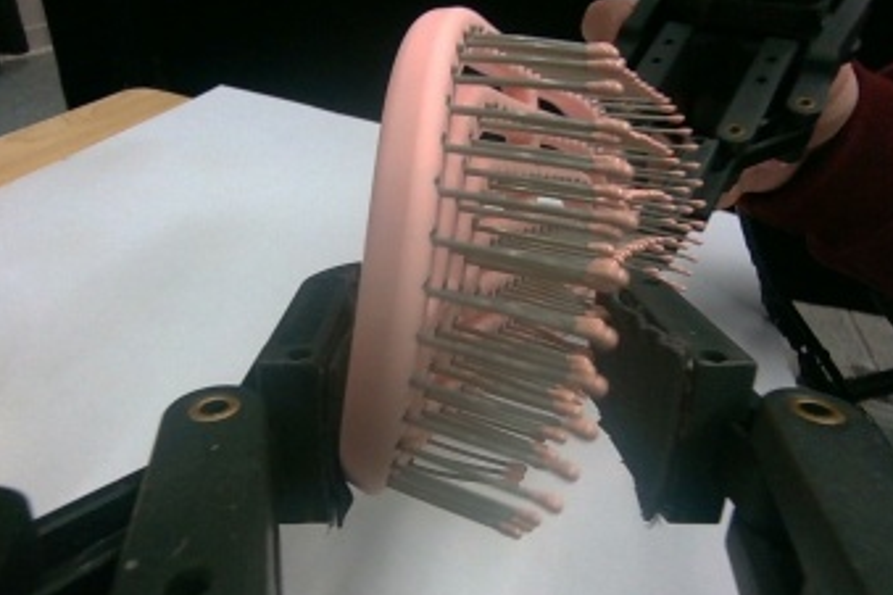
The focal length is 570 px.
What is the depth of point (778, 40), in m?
0.186
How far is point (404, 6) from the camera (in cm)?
92.0
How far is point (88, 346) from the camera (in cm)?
26.9
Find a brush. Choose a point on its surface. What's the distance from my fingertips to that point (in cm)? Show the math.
Where the fingertips would meet: pixel (475, 331), depth ~ 11.4 cm
Brush: pixel (533, 206), depth ~ 7.5 cm
Forward = object depth - fingertip depth = 7.5 - 11.4 = -3.9 cm
Right of the fingertips ~ 0.4 cm
Down from the fingertips ~ -1.9 cm
Total distance = sqrt(forward**2 + right**2 + down**2) = sqrt((-3.9)**2 + 0.4**2 + (-1.9)**2) = 4.4 cm
